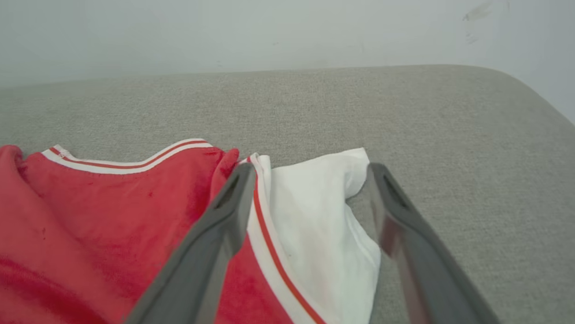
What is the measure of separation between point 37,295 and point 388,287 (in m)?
0.205

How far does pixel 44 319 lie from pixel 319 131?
0.231 meters

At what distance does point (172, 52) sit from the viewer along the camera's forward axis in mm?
536

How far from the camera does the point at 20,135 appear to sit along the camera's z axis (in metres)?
0.297

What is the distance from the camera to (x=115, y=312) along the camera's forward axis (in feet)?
0.516

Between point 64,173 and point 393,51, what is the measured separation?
529 mm

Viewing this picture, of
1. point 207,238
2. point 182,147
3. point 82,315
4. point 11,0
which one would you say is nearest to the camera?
point 207,238

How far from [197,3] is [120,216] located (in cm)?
40.8

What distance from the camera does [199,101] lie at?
1.065 feet

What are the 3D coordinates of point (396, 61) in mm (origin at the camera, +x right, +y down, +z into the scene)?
(217, -199, 538)

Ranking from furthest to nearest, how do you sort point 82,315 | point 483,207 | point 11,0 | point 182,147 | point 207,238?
point 11,0 → point 182,147 → point 483,207 → point 82,315 → point 207,238

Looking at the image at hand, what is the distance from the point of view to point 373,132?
26.5 cm

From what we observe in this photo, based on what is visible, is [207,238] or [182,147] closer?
[207,238]

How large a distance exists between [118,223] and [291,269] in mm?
126

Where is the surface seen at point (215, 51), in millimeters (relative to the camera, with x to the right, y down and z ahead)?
(-133, -207, 532)

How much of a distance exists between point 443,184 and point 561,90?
2.081 ft

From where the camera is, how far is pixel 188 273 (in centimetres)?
6.8

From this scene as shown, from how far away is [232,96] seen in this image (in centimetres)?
33.1

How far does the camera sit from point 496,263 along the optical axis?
17.2 centimetres

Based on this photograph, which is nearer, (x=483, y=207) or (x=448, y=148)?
(x=483, y=207)

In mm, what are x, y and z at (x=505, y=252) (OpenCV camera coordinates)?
(146, 61, 176)

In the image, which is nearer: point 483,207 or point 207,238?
point 207,238

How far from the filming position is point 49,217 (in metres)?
0.199
